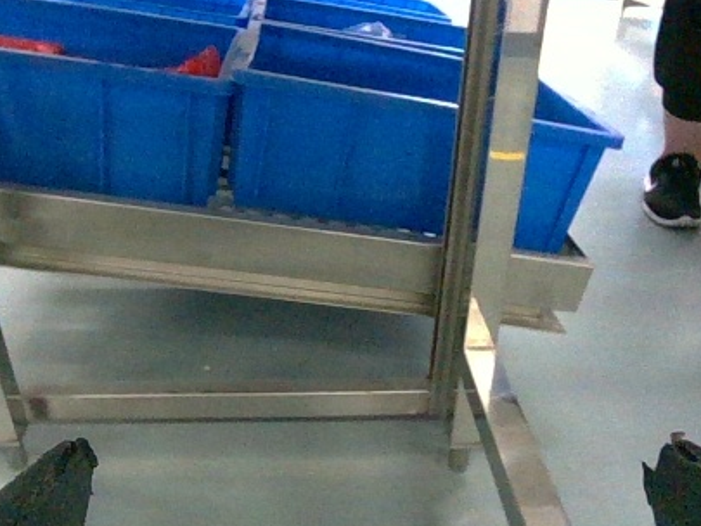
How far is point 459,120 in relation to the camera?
765 millimetres

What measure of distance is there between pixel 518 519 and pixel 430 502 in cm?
28.5

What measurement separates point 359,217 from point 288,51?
0.36 m

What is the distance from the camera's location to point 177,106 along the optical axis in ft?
2.65

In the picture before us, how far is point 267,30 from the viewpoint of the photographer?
43.49 inches

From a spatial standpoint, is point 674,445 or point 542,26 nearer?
point 674,445

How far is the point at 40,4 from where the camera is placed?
3.447 feet

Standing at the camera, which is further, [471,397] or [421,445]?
[421,445]

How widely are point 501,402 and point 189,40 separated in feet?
2.41

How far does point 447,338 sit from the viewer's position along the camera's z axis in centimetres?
85.0

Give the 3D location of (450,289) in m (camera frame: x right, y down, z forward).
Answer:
(0.117, 0.033, 0.824)

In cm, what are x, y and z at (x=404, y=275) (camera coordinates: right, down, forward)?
(6.7, 1.8, 89.5)

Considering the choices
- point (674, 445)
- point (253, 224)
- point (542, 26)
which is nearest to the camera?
point (674, 445)

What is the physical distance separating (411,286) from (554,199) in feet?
0.71

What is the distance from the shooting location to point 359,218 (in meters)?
0.92

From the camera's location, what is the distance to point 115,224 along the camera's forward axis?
0.83m

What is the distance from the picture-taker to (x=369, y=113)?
0.84 meters

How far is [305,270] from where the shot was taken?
0.88 meters

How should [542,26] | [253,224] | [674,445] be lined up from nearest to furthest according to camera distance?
1. [674,445]
2. [542,26]
3. [253,224]

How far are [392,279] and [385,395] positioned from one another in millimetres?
158

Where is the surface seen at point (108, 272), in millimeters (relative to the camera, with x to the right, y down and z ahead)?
(-310, 13, 864)

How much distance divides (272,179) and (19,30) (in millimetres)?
527
